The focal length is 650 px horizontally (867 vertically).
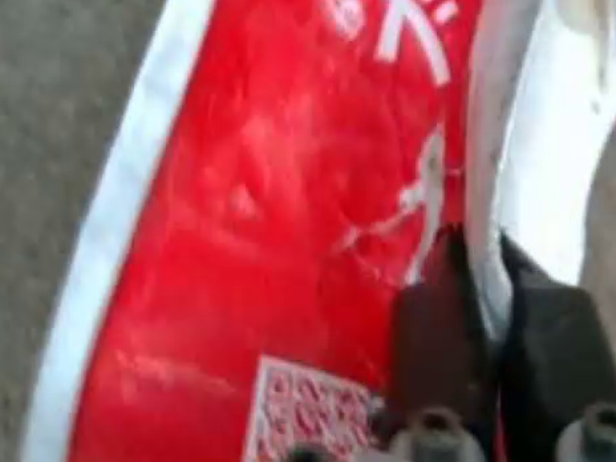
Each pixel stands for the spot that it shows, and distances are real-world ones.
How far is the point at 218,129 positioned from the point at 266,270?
0.075ft

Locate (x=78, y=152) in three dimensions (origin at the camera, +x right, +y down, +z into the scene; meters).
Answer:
(-0.051, -0.013, 0.161)

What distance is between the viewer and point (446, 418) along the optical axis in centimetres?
9.1

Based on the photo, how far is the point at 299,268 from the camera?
13.0cm

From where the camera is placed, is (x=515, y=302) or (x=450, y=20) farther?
(x=450, y=20)

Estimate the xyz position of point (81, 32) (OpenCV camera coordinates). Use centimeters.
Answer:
(-5.2, -3.5, 16.5)

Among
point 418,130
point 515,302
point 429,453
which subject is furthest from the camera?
point 418,130

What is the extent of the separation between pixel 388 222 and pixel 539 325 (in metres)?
0.039

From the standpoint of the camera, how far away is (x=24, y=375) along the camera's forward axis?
0.154m

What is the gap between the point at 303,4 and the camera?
0.458ft

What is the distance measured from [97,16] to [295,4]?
5.3 centimetres

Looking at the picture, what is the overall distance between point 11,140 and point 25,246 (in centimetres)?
1.8

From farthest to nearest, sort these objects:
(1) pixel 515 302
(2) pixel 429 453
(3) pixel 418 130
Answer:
(3) pixel 418 130 > (1) pixel 515 302 > (2) pixel 429 453

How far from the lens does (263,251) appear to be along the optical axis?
13.0cm

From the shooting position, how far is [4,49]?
0.162 meters

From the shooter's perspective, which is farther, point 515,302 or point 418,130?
point 418,130

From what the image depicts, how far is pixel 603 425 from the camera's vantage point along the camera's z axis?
0.088 m

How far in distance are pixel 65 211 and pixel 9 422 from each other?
3.7 centimetres

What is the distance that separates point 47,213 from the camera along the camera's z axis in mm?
158

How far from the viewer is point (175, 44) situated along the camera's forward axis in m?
0.132

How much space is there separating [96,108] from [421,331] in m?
0.093

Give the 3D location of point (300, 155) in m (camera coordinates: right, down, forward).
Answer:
(-0.001, -0.011, 0.136)
